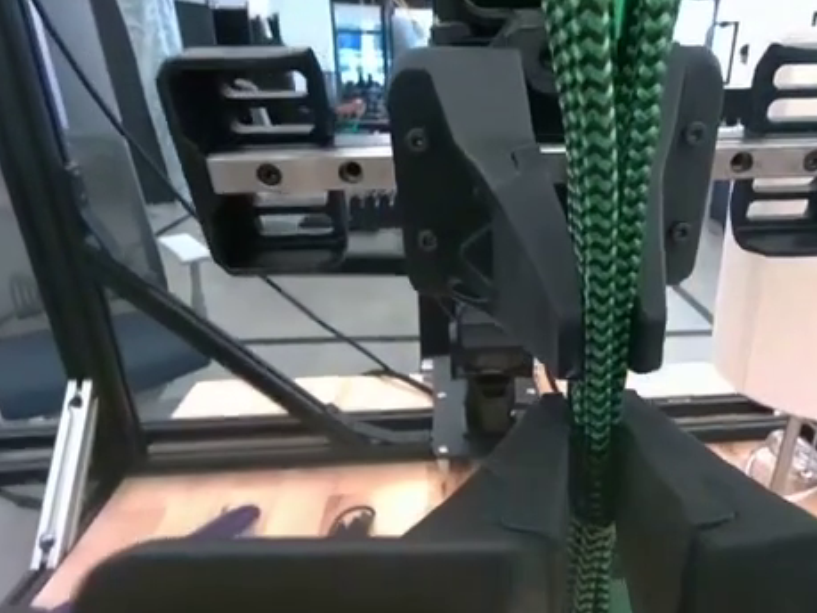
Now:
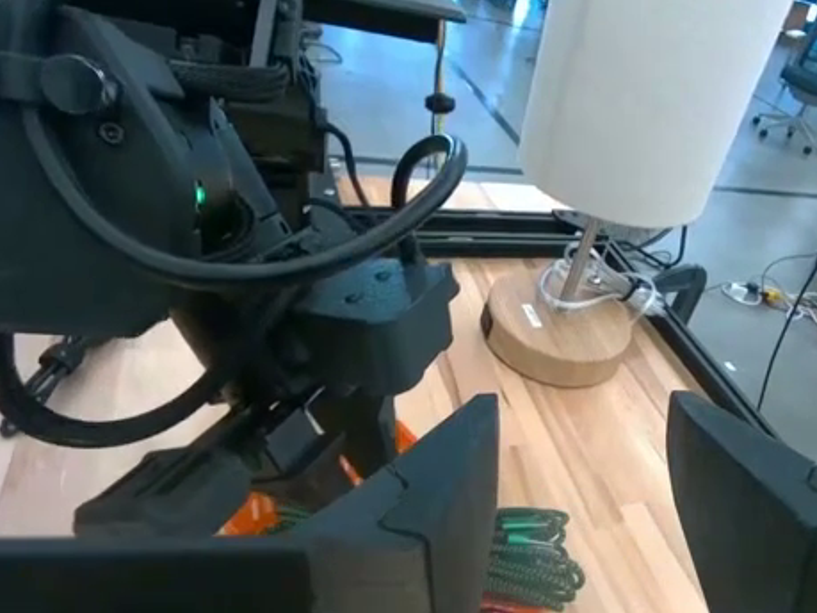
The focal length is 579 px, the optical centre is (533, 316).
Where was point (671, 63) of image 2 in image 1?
out of view
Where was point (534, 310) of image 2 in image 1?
hidden
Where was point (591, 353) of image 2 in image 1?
hidden
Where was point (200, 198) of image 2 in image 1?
moved
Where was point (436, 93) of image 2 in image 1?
hidden
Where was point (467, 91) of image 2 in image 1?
hidden
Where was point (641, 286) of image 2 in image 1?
out of view
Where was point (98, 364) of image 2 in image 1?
hidden
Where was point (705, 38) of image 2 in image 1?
out of view
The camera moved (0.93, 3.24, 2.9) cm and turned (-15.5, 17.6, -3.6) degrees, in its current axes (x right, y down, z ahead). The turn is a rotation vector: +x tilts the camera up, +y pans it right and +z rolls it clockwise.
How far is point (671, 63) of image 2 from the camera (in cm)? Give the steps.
Same point in image 1: out of view, so can't triangulate
Estimated depth ~ 35.4 cm
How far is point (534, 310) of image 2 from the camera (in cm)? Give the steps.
Same point in image 1: hidden, so can't triangulate
Estimated depth ~ 53.5 cm
